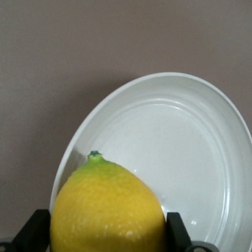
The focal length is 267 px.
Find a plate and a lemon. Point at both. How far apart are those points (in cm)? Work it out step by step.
Plate: pixel (197, 139), depth ~ 23.1 cm
Lemon: pixel (109, 226), depth ~ 12.7 cm
Gap in the image plane ~ 8.0 cm
Depth gap = 23.1 - 12.7 = 10.4 cm
Distance = sqrt(gap in the image plane**2 + depth gap**2) = sqrt(8.0**2 + 10.4**2) = 13.1 cm
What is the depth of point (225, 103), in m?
0.23
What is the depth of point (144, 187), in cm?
15.1
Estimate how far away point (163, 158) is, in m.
0.23
